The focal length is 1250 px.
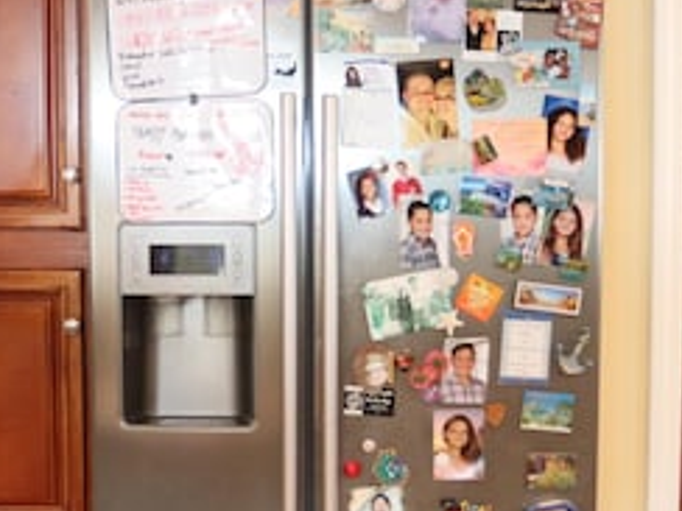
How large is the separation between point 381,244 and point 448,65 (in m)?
0.35

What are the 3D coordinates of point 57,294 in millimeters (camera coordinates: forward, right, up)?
(2548, -586, -81)

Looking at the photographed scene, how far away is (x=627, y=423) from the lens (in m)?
2.67

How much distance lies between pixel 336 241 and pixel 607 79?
29.2 inches

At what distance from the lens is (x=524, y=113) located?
2.32m

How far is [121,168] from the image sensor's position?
2.31 m

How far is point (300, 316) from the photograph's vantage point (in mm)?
2316

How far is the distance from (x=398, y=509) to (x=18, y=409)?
82 cm

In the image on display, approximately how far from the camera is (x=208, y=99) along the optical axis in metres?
2.29

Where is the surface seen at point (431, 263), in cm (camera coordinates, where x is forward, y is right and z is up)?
(231, 16, -2)

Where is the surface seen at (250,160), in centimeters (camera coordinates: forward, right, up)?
(230, -17, 17)

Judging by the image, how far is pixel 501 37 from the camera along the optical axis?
2.31m

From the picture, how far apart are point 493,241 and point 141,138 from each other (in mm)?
675

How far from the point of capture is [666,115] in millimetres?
2619

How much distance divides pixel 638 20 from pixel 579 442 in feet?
2.91

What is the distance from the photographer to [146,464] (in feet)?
7.66

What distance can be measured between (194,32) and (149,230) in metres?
0.37

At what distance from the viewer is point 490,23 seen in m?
2.31
